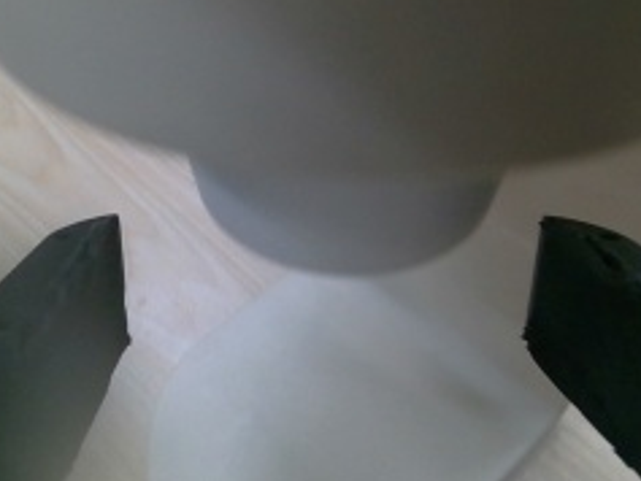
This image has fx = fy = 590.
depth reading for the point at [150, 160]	0.288 meters
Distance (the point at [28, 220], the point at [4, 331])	0.223 meters
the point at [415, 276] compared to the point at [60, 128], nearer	the point at [415, 276]
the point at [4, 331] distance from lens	0.064 meters
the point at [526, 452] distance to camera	0.196 meters
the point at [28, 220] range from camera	0.263 meters
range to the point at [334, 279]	0.229 meters
